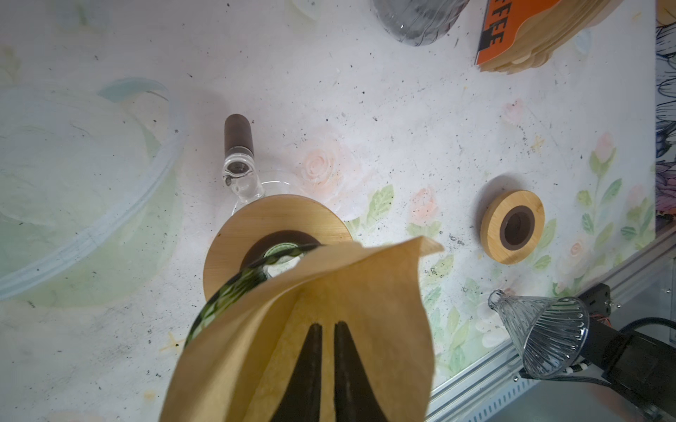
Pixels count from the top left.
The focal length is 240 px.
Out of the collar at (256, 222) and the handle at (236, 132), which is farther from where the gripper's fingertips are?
The handle.
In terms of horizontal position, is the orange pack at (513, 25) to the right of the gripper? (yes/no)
Yes.
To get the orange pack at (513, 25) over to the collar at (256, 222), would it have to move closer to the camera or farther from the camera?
Closer.
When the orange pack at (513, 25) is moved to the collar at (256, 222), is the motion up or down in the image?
Down.
